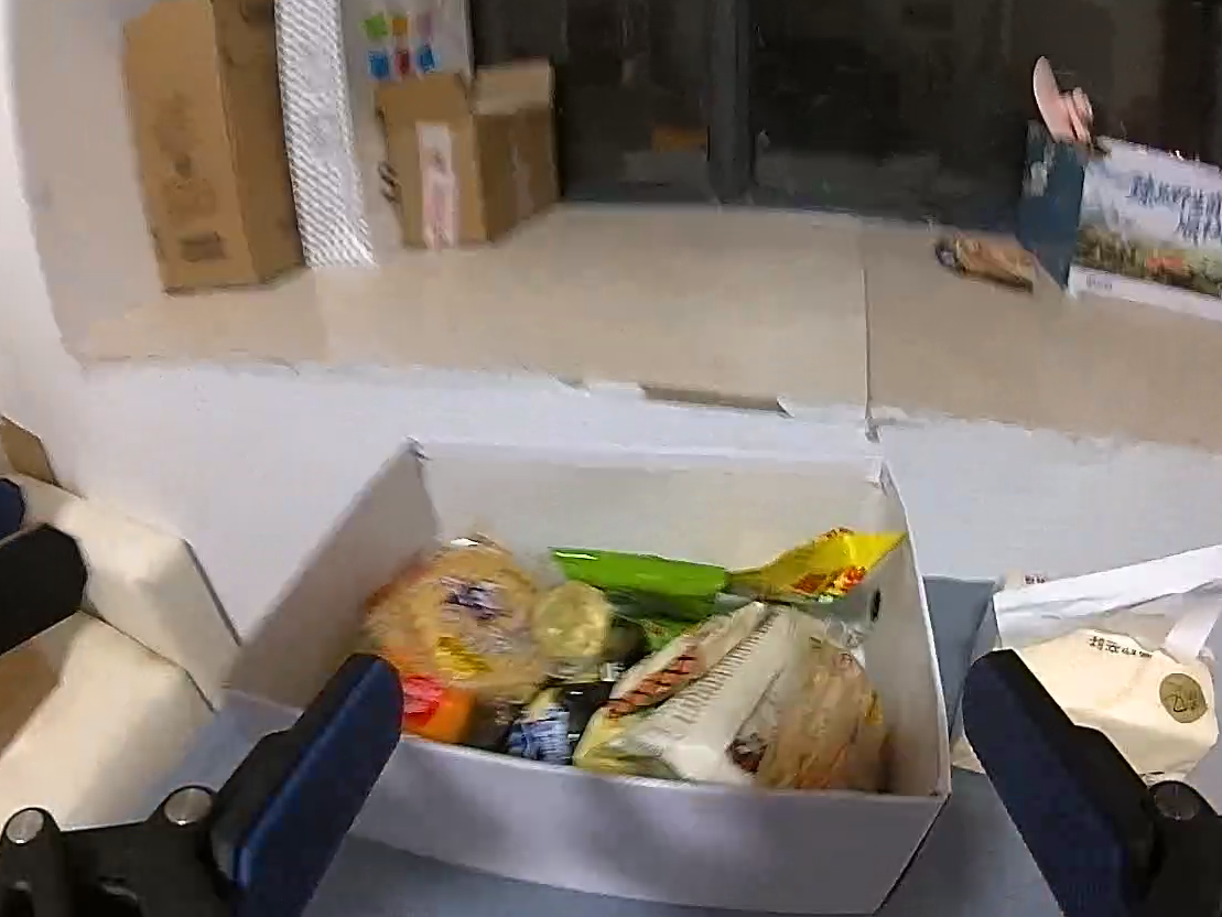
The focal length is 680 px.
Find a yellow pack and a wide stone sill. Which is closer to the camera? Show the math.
Yellow pack: pixel (831, 563), depth ≈ 29.7 cm
Wide stone sill: pixel (689, 298), depth ≈ 55.7 cm
Comparison: 29.7 < 55.7
Closer to the camera: yellow pack
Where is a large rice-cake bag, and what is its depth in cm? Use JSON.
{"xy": [744, 705], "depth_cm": 26.5}
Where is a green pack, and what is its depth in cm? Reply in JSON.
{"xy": [644, 574], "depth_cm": 30.4}
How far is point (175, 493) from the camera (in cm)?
64.3
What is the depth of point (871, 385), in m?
0.420
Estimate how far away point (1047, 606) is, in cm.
26.6
